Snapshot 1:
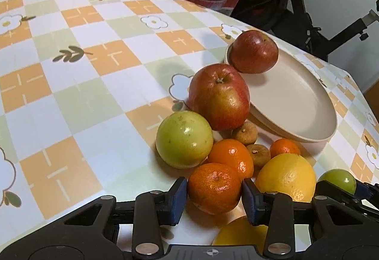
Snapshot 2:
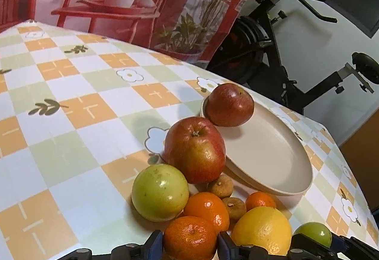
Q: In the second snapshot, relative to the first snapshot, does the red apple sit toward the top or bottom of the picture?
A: bottom
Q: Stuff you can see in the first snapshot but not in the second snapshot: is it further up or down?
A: down
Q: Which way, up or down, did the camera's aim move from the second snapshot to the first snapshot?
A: down
